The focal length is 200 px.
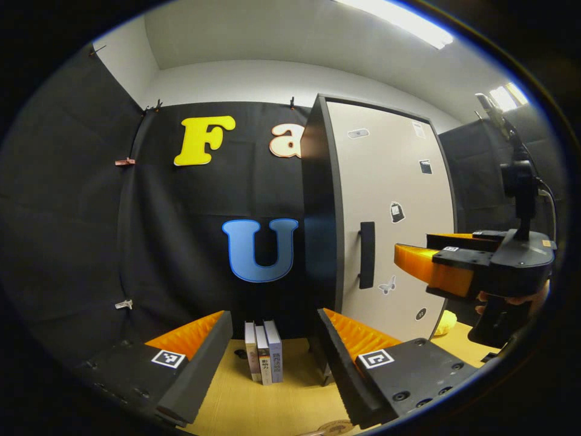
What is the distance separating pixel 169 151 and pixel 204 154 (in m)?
0.188

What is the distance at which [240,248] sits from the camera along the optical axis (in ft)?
2.454

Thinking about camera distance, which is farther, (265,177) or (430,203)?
(265,177)

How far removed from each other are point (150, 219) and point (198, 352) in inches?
31.29

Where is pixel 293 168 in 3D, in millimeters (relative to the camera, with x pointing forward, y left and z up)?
(881, -15, 266)

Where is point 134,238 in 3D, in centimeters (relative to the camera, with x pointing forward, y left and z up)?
(61.7, 65.5, -9.6)

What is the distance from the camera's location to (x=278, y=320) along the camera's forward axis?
744 mm

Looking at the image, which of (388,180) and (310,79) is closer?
(388,180)

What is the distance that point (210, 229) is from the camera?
0.732 meters

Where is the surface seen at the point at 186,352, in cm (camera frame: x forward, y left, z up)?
(7.0, 5.6, -8.5)

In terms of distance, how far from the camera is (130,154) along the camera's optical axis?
641 mm

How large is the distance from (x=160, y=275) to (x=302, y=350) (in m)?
0.707

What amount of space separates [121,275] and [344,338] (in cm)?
86.6

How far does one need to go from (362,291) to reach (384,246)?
0.385ft

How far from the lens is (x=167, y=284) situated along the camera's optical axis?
0.655 m

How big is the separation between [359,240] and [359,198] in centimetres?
9.5

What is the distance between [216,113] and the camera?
0.842m

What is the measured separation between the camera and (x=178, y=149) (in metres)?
0.746

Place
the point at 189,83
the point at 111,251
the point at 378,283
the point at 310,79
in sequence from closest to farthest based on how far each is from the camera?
1. the point at 378,283
2. the point at 111,251
3. the point at 189,83
4. the point at 310,79

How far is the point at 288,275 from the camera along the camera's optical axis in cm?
78.5

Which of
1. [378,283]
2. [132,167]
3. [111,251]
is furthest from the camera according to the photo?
[132,167]

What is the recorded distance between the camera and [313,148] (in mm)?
530

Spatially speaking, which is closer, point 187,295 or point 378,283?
point 378,283
